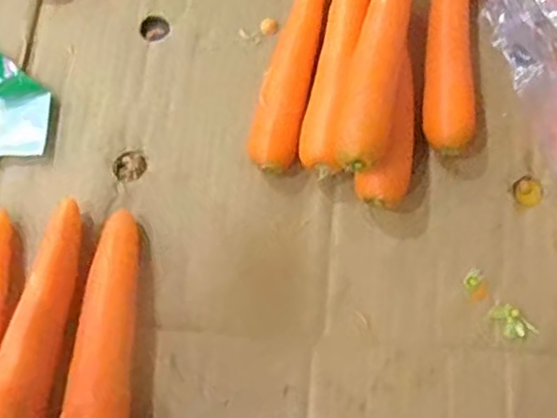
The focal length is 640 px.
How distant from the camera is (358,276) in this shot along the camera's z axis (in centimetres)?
45.2

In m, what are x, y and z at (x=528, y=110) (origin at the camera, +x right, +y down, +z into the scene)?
(0.189, -0.075, 0.470)

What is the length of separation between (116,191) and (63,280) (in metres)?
0.07

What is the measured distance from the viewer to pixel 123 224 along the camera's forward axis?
1.515 ft

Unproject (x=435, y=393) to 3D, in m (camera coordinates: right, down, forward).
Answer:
(0.106, 0.124, 0.425)

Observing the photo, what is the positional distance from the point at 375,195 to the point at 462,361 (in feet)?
0.42

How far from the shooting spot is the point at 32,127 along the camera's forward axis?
49.3 centimetres

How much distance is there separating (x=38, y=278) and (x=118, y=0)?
0.771 feet

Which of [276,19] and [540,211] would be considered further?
[276,19]

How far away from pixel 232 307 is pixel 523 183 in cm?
23.3

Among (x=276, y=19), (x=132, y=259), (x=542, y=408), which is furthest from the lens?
(x=276, y=19)

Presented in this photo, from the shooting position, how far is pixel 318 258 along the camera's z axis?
0.46 metres

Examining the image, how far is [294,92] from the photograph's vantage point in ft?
1.53

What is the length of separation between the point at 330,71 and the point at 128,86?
0.531 ft

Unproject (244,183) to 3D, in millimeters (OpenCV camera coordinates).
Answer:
(-25, -19, 478)

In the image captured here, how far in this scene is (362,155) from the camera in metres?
0.41

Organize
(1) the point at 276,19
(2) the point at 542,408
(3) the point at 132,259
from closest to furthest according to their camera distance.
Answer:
(2) the point at 542,408 < (3) the point at 132,259 < (1) the point at 276,19

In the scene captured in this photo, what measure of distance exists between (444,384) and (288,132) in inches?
8.09

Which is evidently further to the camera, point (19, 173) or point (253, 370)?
point (19, 173)

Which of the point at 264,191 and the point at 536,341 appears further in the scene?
the point at 264,191

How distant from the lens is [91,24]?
526 mm

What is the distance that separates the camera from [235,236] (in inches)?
18.44

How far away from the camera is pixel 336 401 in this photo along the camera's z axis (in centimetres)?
42.8
